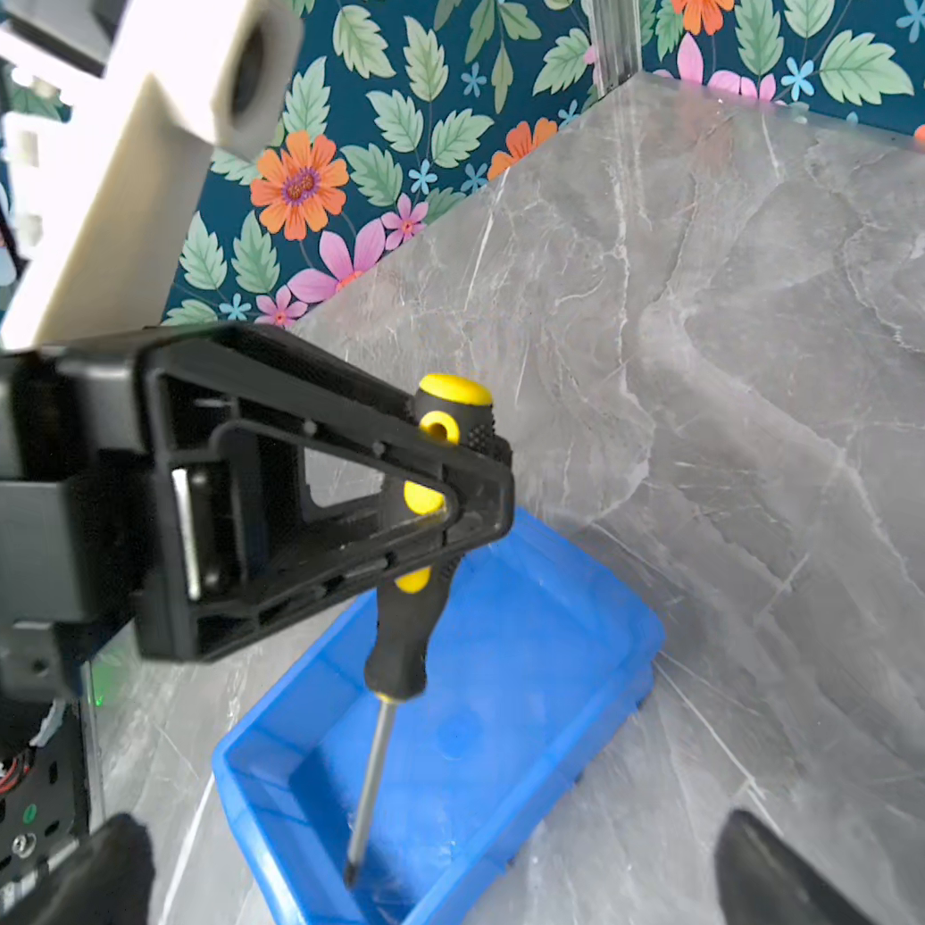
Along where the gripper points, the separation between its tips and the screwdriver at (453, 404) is 73 mm.
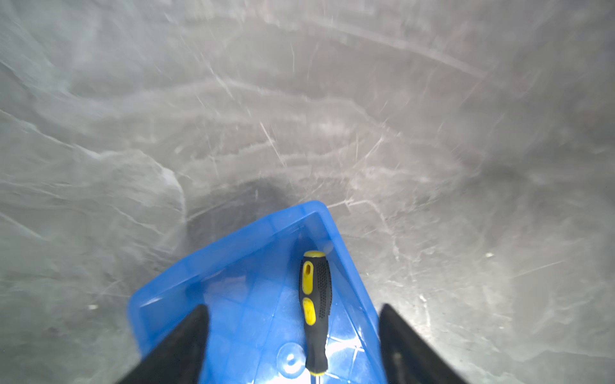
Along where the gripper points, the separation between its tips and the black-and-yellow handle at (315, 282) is 56 mm.
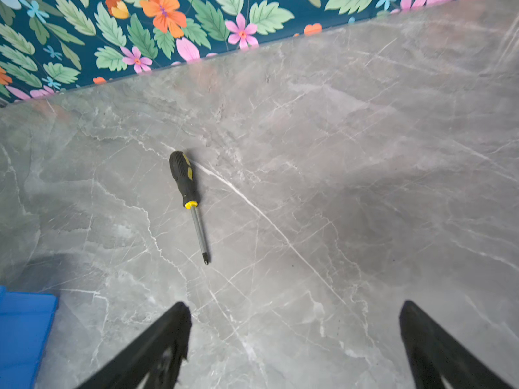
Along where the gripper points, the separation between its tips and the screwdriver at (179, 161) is 217 mm.
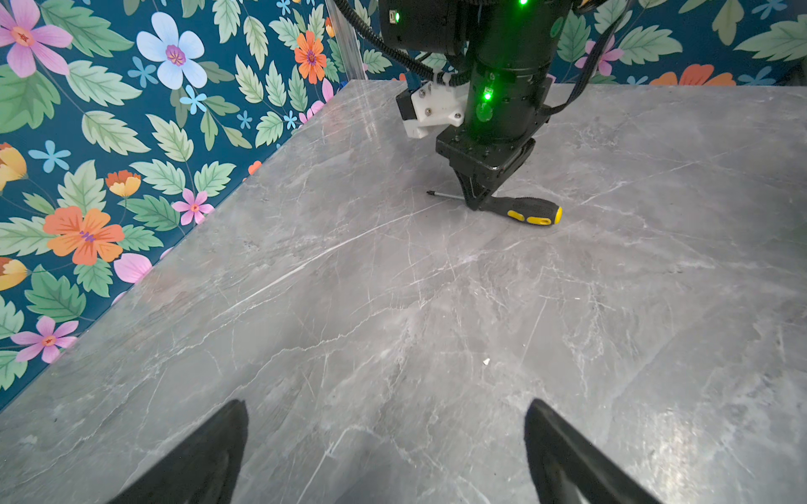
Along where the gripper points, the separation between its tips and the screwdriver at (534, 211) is 220 mm.
